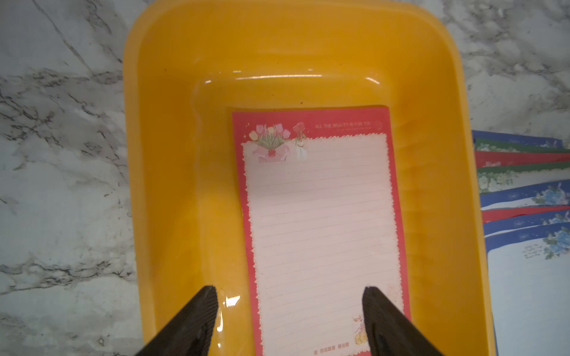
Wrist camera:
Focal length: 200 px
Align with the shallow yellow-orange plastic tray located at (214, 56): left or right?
Left, no doubt.
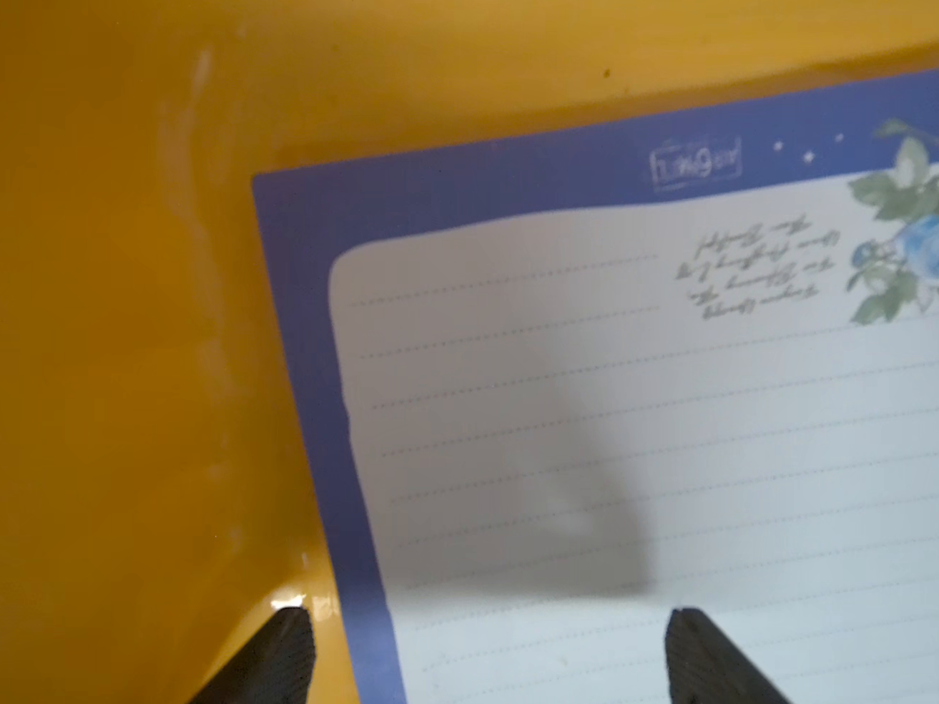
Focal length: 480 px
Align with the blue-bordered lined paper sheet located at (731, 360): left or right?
Right, no doubt.
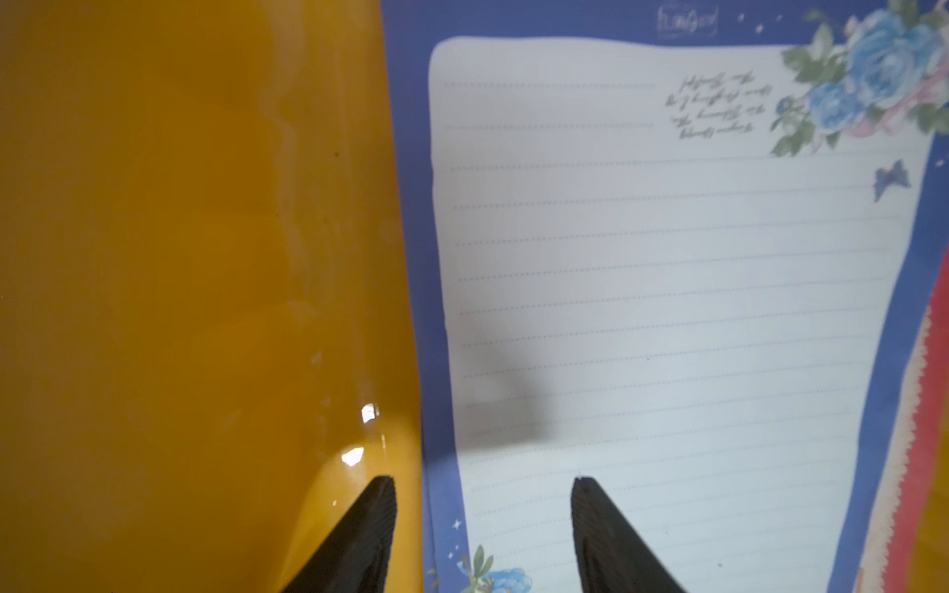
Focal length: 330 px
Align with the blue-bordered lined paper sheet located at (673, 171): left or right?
Right, no doubt.
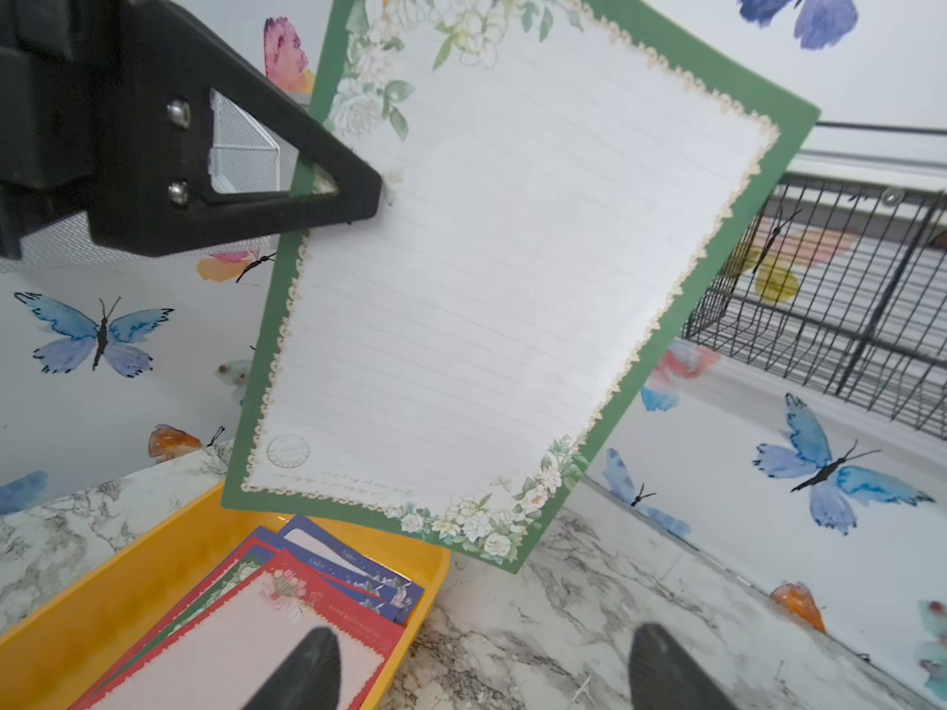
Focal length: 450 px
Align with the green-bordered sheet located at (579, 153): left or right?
Right, no doubt.
